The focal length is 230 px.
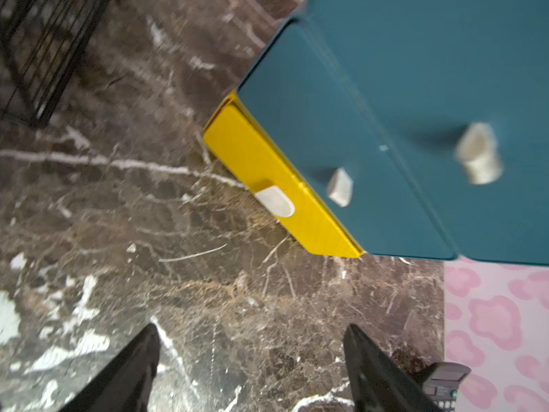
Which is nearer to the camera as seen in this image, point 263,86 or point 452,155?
point 452,155

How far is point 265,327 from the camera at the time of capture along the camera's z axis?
0.25 m

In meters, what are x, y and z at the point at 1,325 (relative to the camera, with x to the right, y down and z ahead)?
(-0.185, 0.076, 0.137)

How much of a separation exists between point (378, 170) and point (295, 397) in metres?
0.25

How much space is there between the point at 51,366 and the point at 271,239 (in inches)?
8.22

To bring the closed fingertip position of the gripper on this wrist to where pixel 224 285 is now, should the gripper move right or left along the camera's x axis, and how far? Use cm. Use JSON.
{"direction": "left", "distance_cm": 4.2}

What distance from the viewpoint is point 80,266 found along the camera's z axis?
16.5 cm

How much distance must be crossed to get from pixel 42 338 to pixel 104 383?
155 mm

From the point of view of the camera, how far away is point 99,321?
168mm

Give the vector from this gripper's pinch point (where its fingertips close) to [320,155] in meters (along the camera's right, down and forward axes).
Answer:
(0.043, -0.086, 0.081)

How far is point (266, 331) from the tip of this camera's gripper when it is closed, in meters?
0.18

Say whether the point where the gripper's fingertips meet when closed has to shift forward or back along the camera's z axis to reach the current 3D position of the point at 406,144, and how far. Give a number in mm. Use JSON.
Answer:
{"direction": "forward", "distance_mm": 44}

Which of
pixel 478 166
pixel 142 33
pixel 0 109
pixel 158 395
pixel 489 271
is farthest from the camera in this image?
pixel 489 271

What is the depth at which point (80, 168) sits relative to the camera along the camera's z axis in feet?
0.56

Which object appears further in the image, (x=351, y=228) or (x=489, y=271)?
(x=489, y=271)

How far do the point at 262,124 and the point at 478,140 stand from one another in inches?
4.89

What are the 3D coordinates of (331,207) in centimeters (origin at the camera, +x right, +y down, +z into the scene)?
(4.9, 0.1, 21.2)

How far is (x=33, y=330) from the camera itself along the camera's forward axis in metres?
0.15

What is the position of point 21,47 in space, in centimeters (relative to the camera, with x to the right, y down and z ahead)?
(-19.5, -11.5, 15.8)

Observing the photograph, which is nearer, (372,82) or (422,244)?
(372,82)

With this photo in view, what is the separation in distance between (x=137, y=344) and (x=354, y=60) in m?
0.15

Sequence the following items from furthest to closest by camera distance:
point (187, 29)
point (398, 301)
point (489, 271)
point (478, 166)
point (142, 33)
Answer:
point (489, 271), point (398, 301), point (187, 29), point (142, 33), point (478, 166)

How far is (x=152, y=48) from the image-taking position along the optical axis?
0.22 metres

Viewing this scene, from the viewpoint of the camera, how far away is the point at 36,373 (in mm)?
144

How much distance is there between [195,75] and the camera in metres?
0.24

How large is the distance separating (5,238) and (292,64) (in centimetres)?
22.1

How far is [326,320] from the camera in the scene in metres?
0.30
